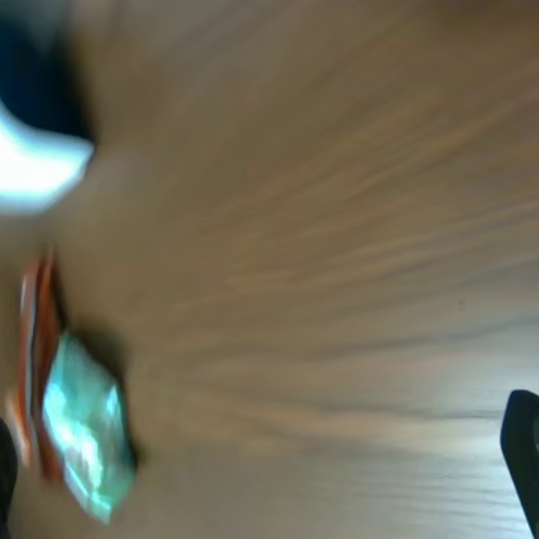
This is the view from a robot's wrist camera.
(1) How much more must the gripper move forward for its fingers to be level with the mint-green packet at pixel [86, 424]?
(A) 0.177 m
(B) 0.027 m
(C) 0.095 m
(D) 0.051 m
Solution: A
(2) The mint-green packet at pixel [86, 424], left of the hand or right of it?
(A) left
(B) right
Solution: A
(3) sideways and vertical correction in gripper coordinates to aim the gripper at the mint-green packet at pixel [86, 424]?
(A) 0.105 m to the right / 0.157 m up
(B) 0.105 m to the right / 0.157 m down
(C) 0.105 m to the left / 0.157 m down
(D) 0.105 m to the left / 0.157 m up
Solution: C
